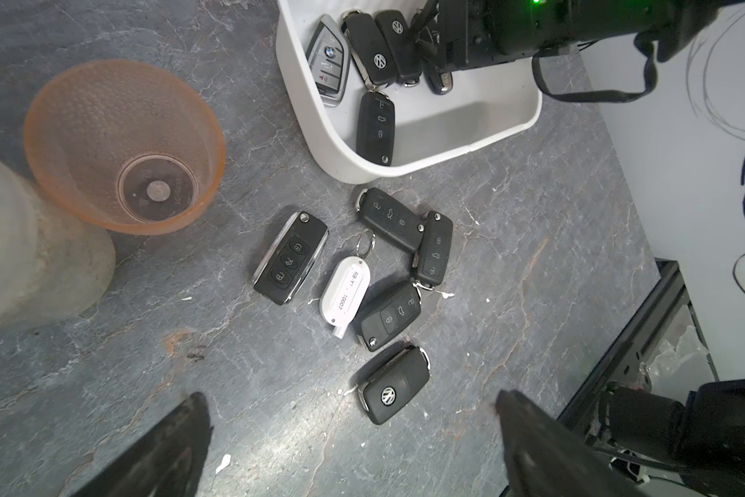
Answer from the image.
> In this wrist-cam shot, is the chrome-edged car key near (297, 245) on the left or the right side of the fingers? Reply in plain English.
The answer is left.
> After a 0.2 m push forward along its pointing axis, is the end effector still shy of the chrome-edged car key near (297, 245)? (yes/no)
No
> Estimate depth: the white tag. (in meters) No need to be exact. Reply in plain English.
Maybe 0.24 m.
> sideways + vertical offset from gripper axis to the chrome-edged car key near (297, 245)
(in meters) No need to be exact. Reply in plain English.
Move the gripper 0.04 m to the left and 0.02 m down.
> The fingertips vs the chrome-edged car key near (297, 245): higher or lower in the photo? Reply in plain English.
In the photo, the fingertips appear lower than the chrome-edged car key near (297, 245).
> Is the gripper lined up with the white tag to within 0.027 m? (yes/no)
No
